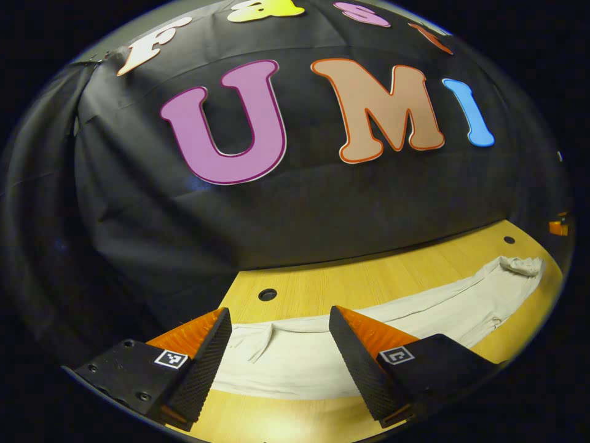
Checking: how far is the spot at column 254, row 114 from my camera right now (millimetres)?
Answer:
350 mm
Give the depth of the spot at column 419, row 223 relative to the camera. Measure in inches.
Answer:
18.5 in
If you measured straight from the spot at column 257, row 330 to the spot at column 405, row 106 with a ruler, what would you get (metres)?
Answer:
0.660 m
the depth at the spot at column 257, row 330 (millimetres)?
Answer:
363 mm
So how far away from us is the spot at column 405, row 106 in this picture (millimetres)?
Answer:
320 mm
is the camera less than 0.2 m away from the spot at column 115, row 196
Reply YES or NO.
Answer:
NO
